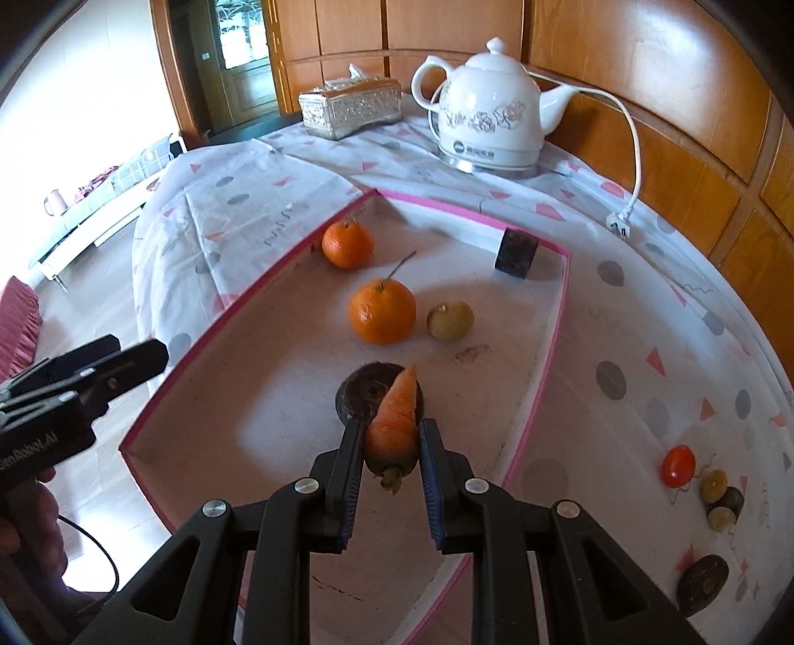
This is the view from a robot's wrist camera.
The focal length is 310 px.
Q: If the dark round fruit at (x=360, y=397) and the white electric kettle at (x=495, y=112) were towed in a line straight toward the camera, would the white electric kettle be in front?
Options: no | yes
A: no
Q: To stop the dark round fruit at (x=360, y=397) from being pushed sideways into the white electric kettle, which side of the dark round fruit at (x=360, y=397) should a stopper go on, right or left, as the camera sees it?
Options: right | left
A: right
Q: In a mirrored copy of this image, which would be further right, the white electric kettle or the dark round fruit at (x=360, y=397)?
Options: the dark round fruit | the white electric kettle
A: the dark round fruit
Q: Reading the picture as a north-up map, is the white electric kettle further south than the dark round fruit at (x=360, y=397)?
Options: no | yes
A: no
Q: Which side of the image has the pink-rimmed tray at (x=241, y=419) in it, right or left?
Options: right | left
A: left
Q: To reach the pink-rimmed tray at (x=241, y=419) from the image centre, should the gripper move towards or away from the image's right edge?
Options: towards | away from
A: away from
